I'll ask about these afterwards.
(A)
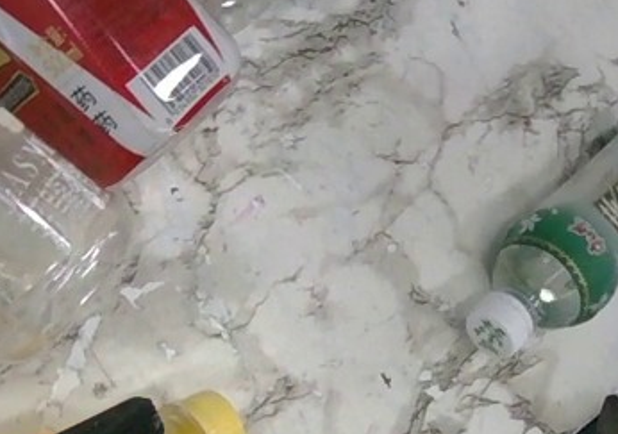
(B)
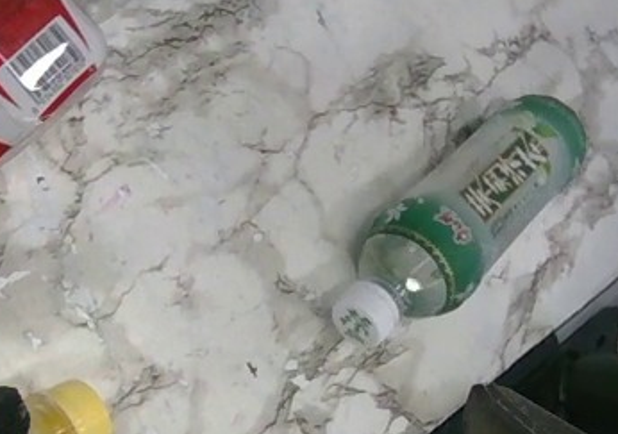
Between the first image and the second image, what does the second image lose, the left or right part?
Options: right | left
left

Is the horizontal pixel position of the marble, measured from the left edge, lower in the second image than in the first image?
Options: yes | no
yes

